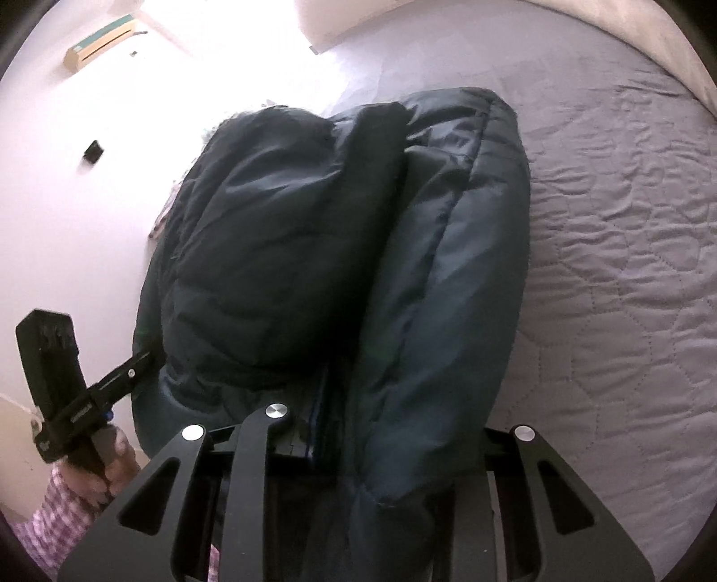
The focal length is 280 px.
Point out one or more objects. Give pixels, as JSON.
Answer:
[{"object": "air conditioner", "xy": [103, 43]}]

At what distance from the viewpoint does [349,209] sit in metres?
0.098

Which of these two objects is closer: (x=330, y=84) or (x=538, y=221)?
(x=538, y=221)

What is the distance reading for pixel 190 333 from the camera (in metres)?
0.092

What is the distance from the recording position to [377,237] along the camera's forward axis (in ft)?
0.327

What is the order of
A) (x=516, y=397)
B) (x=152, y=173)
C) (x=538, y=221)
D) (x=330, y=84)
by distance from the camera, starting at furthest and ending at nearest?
(x=152, y=173) > (x=330, y=84) > (x=538, y=221) > (x=516, y=397)

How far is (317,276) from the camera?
0.094 meters

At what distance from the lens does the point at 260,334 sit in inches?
3.61

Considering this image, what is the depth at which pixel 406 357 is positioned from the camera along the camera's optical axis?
79mm

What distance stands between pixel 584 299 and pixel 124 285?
1880mm

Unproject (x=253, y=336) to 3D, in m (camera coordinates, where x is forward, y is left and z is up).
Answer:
(0.092, 0.036, -0.017)

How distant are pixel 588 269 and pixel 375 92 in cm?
45.9

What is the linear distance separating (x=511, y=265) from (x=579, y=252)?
9.6 centimetres

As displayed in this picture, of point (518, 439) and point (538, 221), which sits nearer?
point (518, 439)

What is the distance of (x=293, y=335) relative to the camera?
95 mm

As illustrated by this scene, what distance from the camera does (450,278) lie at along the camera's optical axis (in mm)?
79

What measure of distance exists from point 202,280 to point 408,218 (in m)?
0.081

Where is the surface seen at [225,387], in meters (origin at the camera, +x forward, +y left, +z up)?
(0.096, 0.053, -0.040)
